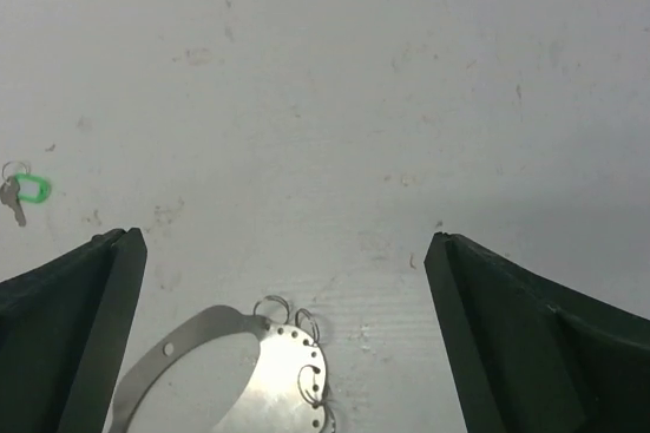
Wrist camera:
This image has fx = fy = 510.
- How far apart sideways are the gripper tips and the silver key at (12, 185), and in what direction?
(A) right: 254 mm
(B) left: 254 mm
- B
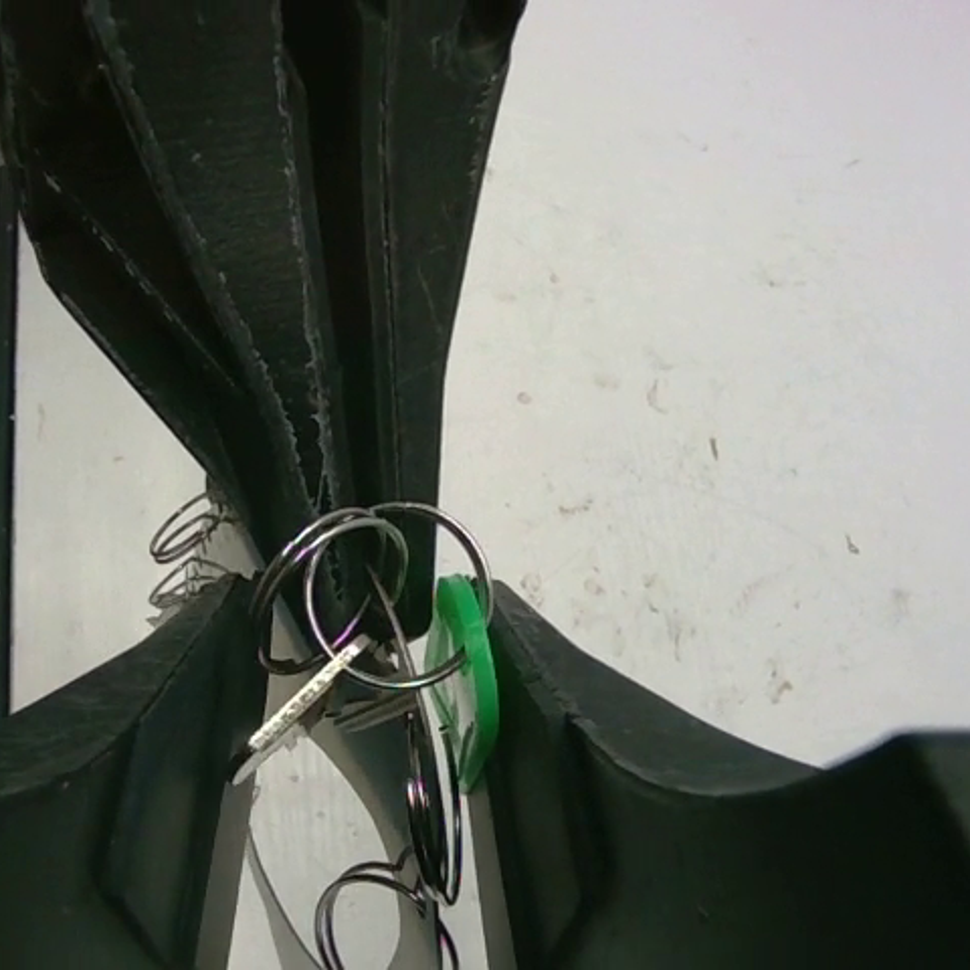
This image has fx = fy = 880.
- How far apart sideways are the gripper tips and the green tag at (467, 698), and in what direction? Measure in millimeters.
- Right: 14 mm
